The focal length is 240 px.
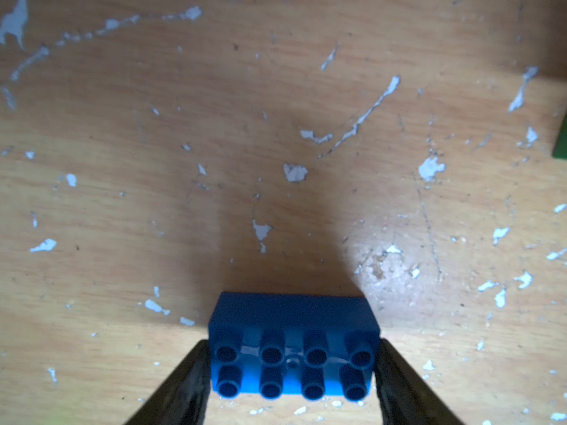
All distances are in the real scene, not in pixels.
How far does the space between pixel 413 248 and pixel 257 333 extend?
2.73 inches

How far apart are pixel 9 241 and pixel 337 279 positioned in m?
0.135

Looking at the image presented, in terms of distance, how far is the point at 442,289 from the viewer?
0.103m

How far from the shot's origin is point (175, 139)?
8.5 cm

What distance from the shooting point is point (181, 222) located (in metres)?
0.094

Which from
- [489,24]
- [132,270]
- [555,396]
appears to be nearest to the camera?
[489,24]

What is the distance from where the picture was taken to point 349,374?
89mm

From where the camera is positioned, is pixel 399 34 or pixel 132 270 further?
pixel 132 270

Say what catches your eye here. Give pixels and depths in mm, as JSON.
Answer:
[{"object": "blue brick", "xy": [295, 352], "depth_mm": 88}]

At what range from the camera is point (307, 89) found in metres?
0.079

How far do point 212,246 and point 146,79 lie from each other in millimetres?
59

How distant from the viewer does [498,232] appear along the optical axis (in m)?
0.095

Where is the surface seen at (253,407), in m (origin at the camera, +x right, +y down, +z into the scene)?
(-0.016, 0.098, 0.127)

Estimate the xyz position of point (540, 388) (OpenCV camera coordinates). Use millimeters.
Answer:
(134, 86, 121)

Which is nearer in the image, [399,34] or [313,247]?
[399,34]

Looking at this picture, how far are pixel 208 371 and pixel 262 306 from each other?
0.097 ft

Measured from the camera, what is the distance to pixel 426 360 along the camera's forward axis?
0.380 ft

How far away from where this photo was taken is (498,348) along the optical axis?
0.372 feet
